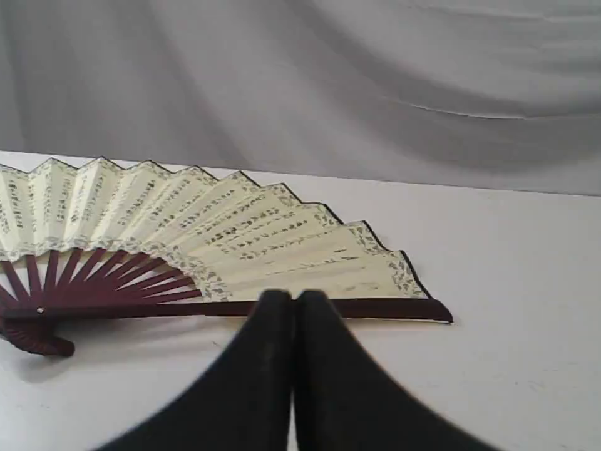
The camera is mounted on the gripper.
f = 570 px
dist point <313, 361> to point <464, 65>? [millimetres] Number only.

1271

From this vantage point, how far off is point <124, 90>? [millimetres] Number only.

1261

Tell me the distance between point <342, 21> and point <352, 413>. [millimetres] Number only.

1214

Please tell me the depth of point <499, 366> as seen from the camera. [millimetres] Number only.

420

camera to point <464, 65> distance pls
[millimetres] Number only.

1246

